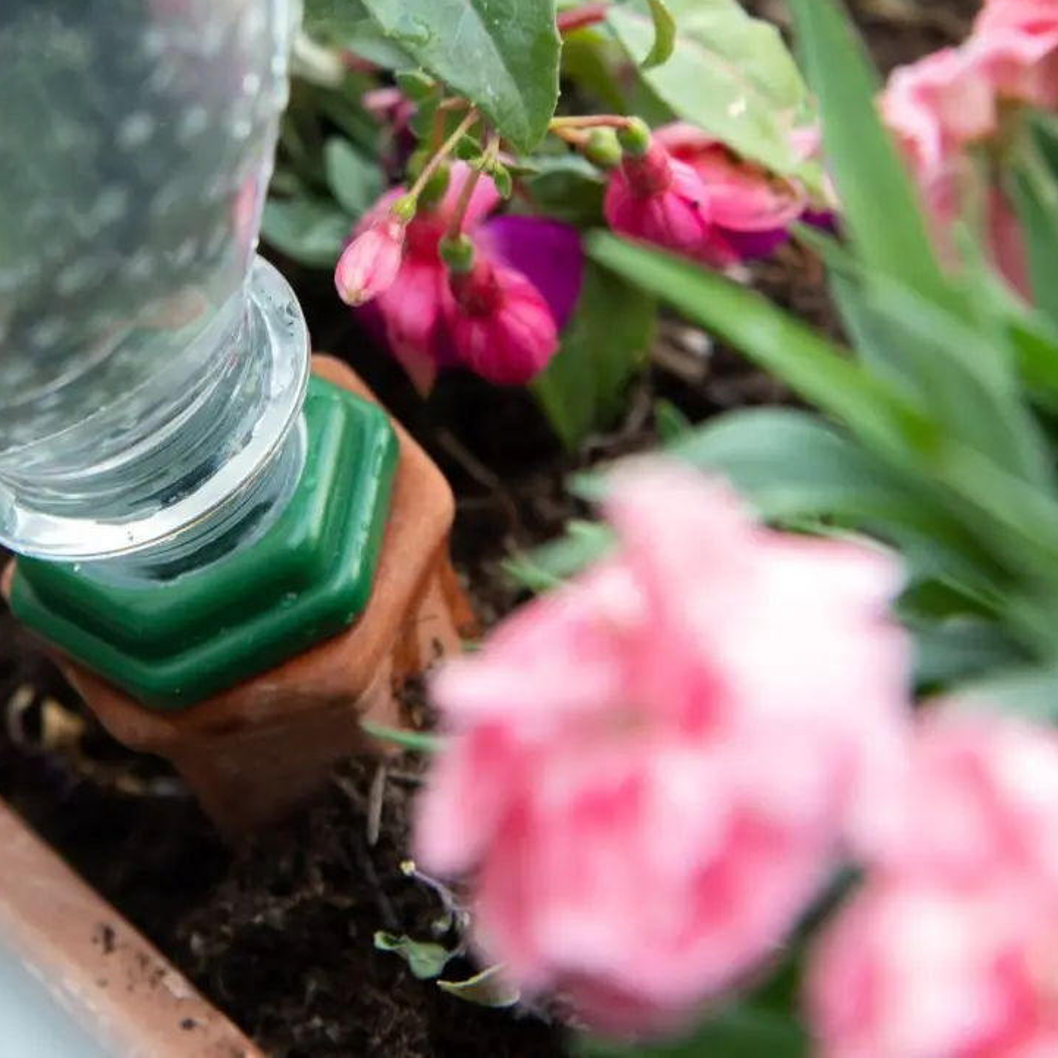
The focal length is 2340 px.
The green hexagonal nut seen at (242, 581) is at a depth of 0.206 metres.
